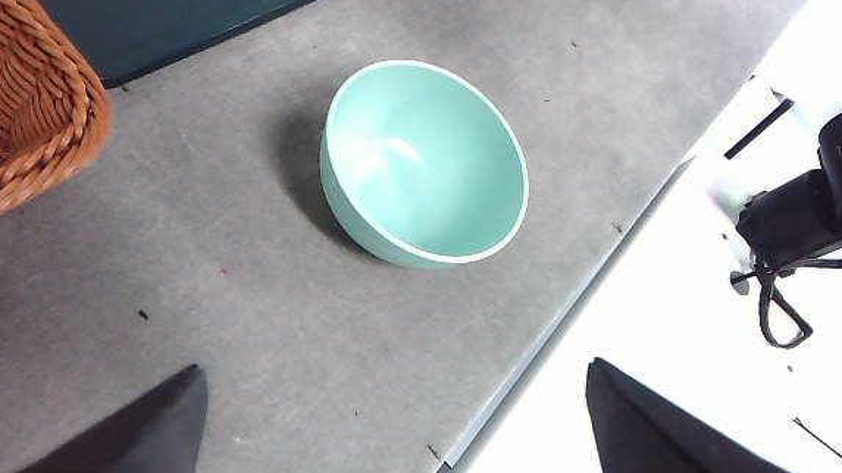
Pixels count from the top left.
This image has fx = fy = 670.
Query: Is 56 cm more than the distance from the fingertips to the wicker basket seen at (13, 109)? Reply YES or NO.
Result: YES.
